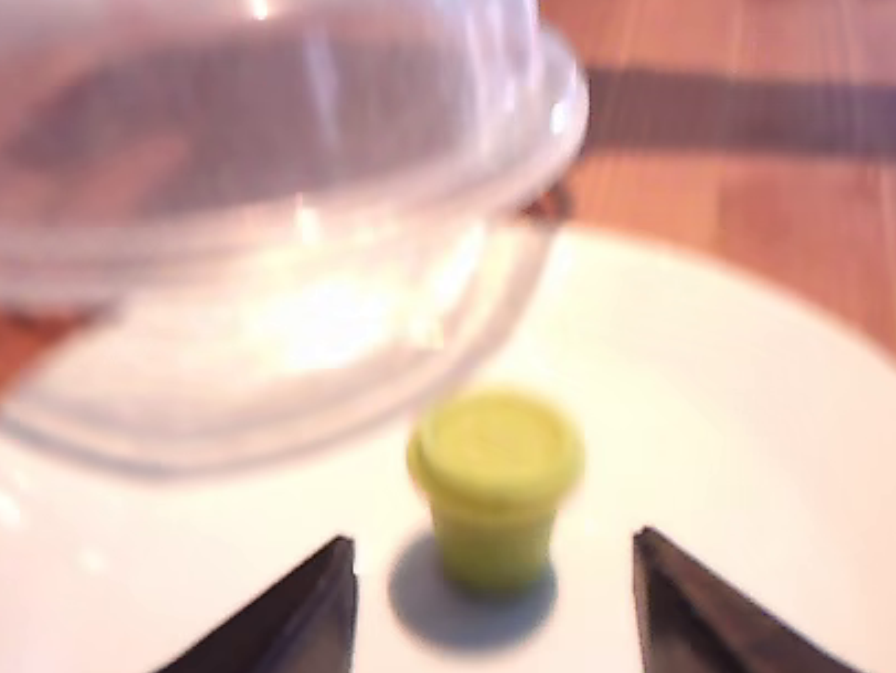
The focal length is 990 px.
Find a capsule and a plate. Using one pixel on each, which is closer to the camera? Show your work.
Capsule: pixel (495, 486), depth ≈ 16.5 cm
Plate: pixel (800, 508), depth ≈ 19.8 cm
Comparison: 16.5 < 19.8
Closer: capsule
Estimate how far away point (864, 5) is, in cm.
40.7
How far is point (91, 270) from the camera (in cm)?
19.1
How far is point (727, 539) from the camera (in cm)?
19.4
